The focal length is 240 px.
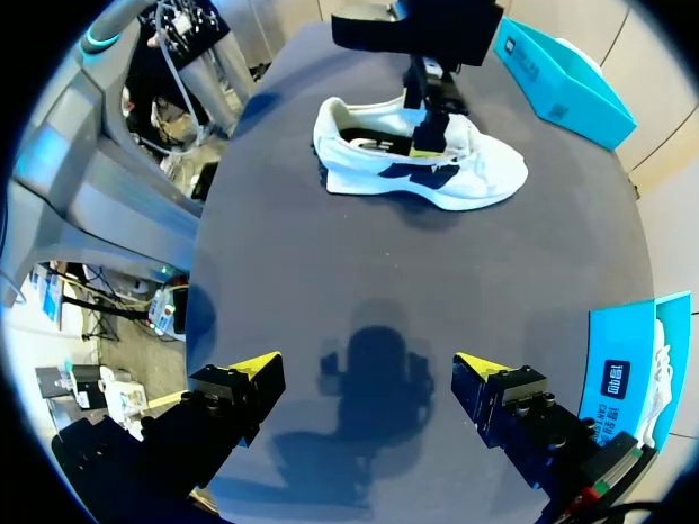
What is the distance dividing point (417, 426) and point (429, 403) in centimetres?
3.6

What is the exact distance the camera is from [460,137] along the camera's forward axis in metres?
0.23

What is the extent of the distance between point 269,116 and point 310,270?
0.33m

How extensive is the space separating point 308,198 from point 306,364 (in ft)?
0.73

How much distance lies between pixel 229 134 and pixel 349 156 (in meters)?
1.72

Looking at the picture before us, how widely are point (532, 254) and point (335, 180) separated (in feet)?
0.96

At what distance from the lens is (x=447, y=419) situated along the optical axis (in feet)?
0.75

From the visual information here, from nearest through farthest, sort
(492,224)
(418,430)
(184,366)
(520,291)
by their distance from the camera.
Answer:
(418,430)
(520,291)
(492,224)
(184,366)

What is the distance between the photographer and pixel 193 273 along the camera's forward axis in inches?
12.82

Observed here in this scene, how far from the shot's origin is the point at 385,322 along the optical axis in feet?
0.89

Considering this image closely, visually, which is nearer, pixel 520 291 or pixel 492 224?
pixel 520 291

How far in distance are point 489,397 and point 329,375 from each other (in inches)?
8.92

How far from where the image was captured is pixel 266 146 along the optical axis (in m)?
0.36

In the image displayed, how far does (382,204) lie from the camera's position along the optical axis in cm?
30.7

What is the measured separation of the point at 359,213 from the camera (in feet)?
1.01

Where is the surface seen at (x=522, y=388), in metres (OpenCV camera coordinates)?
(0.062, 0.046, 0.059)

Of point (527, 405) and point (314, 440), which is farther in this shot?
point (314, 440)

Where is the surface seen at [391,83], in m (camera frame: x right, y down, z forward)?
(0.074, -0.360, 0.372)

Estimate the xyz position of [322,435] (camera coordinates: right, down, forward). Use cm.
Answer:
(-4.0, 22.3, 24.4)

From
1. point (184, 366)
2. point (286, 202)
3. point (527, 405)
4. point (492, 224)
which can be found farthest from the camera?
point (184, 366)

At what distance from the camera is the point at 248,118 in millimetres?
398

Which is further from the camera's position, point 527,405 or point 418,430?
point 418,430

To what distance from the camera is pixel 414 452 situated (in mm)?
222
